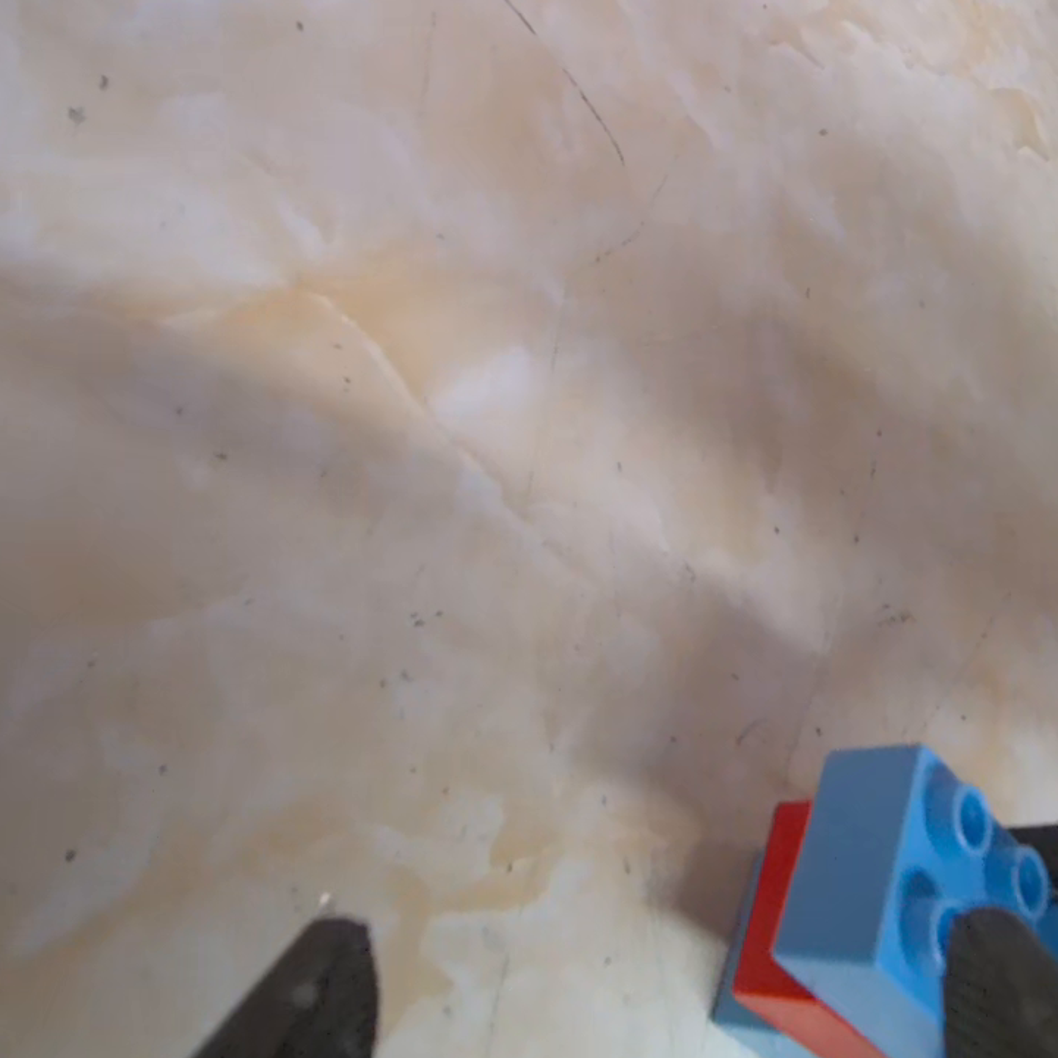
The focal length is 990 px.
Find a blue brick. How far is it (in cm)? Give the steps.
Pixel: (910, 857)
Opposite edges: (849, 1023), (1024, 849)
Apparent size = sqrt((1024 - 849)**2 + (1023 - 849)**2) = 247 px
True size ~ 3.6 cm
Distance = focal length * true size / apparent size = 990 * 3.6 / 247 = 14.4 cm
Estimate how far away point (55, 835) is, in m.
0.125
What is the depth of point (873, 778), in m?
0.154
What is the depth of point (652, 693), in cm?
19.6
